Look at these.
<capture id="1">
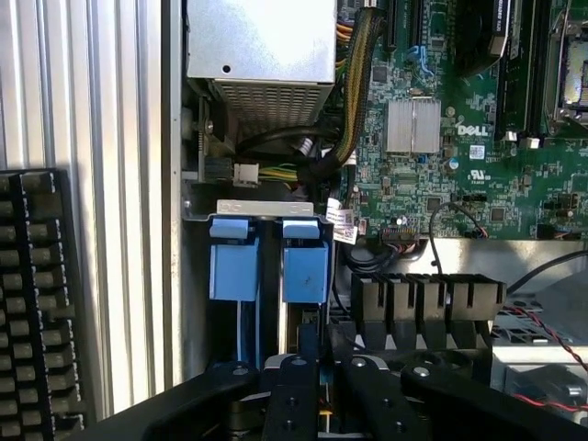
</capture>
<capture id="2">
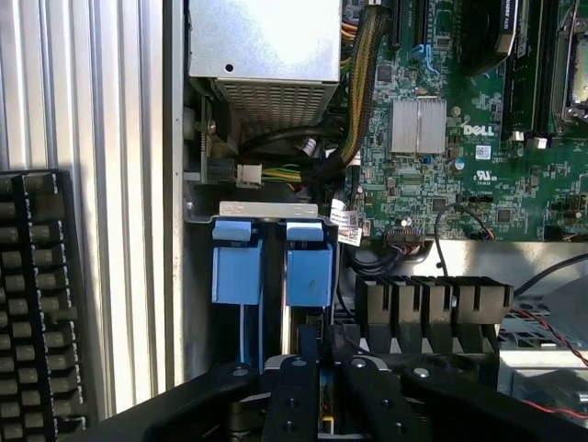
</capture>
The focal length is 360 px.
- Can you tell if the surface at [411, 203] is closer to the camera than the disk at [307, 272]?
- Nope
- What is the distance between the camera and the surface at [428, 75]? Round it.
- 30 centimetres
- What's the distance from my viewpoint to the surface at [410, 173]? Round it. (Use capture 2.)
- 30 centimetres
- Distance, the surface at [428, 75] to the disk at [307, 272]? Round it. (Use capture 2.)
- 22 centimetres
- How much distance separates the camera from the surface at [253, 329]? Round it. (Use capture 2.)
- 21 centimetres
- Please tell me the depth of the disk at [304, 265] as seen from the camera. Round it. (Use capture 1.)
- 17 centimetres
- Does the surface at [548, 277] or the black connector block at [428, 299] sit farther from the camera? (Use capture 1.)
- The surface at [548, 277]
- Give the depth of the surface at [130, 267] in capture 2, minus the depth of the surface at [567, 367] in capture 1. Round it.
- 13 centimetres
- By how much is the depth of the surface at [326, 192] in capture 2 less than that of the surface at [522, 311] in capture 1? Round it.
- 4 centimetres
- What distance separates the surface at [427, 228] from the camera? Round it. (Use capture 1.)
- 31 centimetres
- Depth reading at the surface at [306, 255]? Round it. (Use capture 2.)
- 17 centimetres
